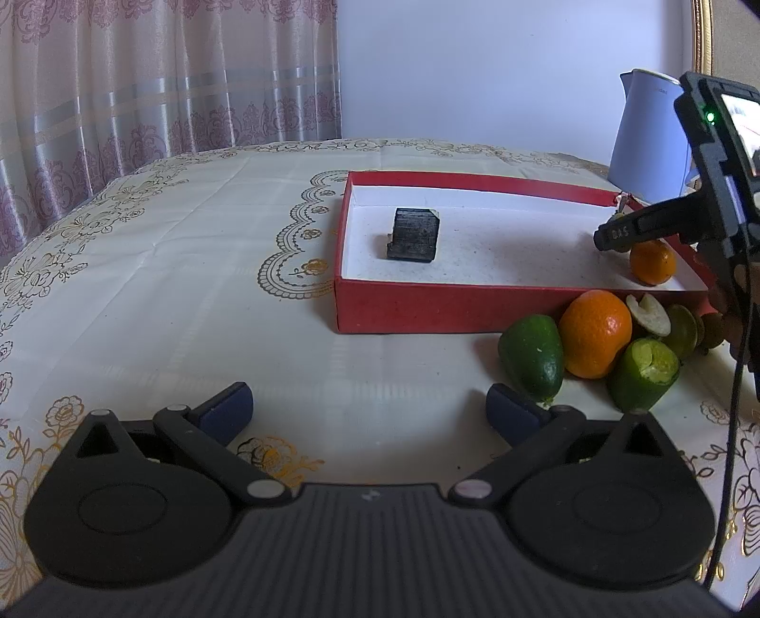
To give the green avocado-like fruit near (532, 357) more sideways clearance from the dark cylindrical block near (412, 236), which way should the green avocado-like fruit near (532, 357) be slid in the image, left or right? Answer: right
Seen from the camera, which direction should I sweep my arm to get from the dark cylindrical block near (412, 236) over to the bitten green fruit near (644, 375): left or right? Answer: right
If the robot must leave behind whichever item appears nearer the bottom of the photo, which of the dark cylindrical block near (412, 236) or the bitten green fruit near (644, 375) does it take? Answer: the dark cylindrical block
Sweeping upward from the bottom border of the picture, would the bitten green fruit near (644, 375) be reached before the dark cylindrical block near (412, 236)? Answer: yes
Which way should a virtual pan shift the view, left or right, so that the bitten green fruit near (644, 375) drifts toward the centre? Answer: right
